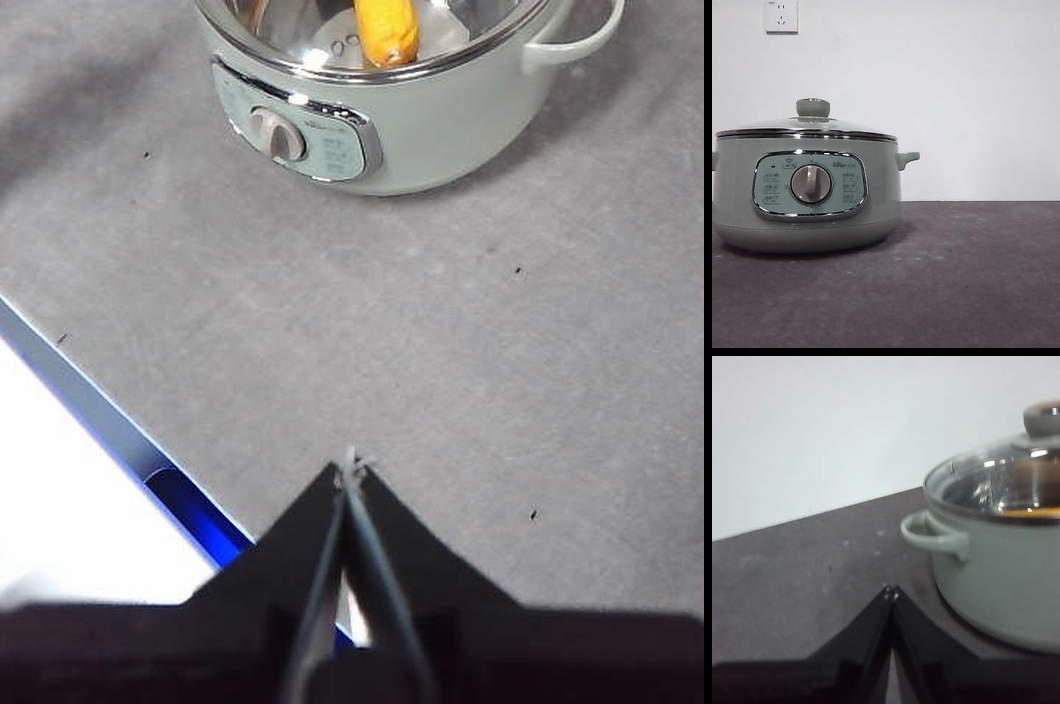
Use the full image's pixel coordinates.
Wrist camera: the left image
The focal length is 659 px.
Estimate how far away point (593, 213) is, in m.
0.465
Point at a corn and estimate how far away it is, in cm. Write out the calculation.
Position in the image: (384, 26)
Endpoints: (358, 34), (418, 34)
Size in pixels = 418 - 358 = 60 px
Real size ~ 4.0 cm
Distance = focal length * real size / size in pixels = 659 * 4.0 / 60 = 43.9 cm
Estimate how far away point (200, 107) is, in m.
0.526
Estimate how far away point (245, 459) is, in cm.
43.6
